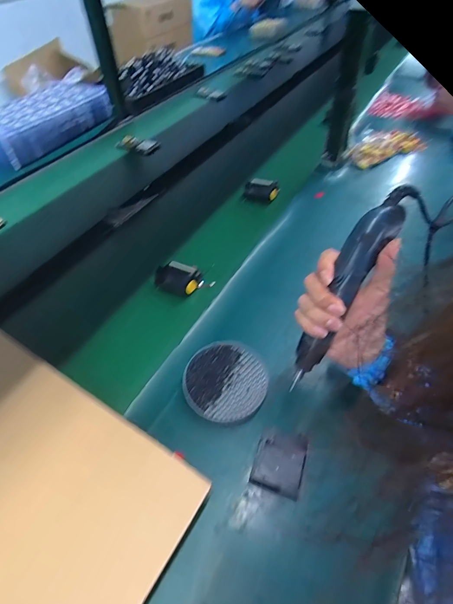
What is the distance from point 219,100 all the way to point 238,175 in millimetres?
352

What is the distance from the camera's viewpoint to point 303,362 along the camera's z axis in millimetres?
385

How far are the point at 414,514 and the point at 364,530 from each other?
6.7 centimetres

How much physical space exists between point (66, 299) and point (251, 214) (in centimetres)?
45.4

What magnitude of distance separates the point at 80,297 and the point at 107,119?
27.59 inches

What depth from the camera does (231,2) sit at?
85.65 inches

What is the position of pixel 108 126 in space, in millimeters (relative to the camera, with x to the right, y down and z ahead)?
(-389, -581, 1108)

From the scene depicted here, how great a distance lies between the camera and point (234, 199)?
0.784m

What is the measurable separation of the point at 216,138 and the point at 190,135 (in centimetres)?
37.9

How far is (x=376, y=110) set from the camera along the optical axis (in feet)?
3.140

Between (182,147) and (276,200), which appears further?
(182,147)

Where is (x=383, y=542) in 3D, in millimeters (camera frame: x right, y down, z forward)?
(201, 307, 427)

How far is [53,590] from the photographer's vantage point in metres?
0.326

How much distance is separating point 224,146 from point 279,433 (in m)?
0.969

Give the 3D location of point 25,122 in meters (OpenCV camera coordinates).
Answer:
(-0.556, -0.496, 0.925)

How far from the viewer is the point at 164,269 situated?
24.09 inches

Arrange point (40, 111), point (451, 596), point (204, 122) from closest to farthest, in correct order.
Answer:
1. point (451, 596)
2. point (40, 111)
3. point (204, 122)

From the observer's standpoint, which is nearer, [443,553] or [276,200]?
[443,553]

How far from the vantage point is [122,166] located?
1015 mm

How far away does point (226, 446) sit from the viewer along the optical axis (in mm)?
430

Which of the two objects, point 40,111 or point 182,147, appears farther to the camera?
point 182,147

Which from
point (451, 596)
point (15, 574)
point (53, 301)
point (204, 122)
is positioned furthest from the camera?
point (204, 122)

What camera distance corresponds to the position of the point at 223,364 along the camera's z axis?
48.2cm
